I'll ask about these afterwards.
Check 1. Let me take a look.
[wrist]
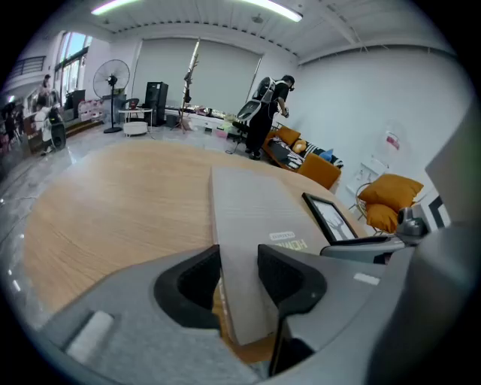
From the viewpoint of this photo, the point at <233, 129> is 2.75 metres away.
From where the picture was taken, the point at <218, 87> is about 2.40 metres away.
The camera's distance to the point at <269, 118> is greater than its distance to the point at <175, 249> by 1.56 metres.
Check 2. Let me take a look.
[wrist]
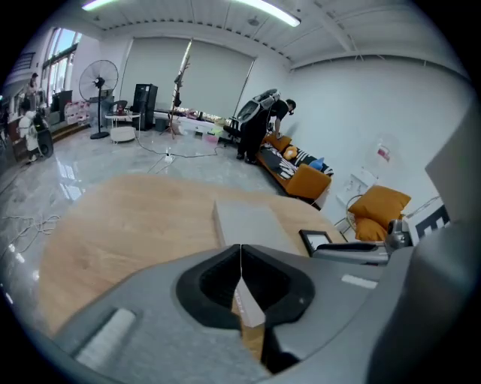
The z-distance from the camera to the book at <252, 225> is 0.29 metres.
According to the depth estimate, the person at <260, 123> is 1.73 metres from the camera.
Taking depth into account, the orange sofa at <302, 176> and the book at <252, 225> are 1.16 metres apart.
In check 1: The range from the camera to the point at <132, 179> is 0.17 metres.
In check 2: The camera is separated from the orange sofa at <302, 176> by 1.20 metres.
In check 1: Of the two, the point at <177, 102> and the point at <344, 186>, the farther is the point at <177, 102>.
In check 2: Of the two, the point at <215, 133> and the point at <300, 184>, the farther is the point at <215, 133>.
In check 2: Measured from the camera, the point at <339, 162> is 1.25 metres away.
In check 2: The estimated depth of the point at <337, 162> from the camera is 1.27 metres.
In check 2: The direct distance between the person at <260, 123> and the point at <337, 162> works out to 1.34 metres.
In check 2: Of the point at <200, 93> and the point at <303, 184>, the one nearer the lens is the point at <303, 184>.
